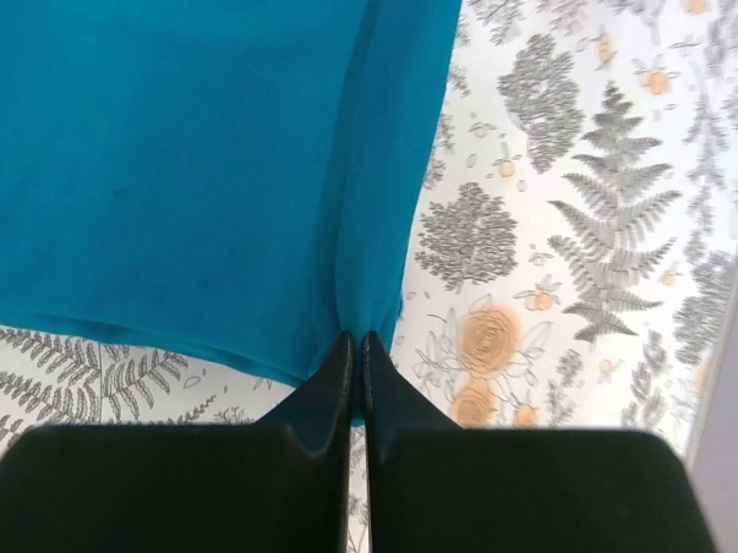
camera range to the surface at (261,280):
20 cm.
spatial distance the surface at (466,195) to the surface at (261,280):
13 cm.
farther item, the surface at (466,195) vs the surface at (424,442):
The surface at (466,195).
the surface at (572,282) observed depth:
29 cm.
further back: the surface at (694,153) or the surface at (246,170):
The surface at (694,153).
